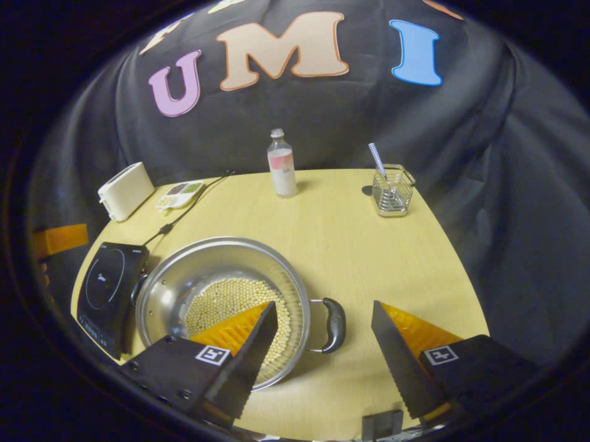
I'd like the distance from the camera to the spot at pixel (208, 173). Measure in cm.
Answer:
62.3 centimeters
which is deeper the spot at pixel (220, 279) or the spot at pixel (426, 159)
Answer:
The spot at pixel (426, 159)
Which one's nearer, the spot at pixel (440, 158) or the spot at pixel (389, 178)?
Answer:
The spot at pixel (389, 178)
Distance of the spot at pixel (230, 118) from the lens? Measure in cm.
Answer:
46.9 centimeters
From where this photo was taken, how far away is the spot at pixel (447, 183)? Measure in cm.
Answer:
47.0 centimeters
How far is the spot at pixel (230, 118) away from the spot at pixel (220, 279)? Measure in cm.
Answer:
47.0 centimeters
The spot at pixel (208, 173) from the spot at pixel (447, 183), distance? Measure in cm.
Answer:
78.5 centimeters
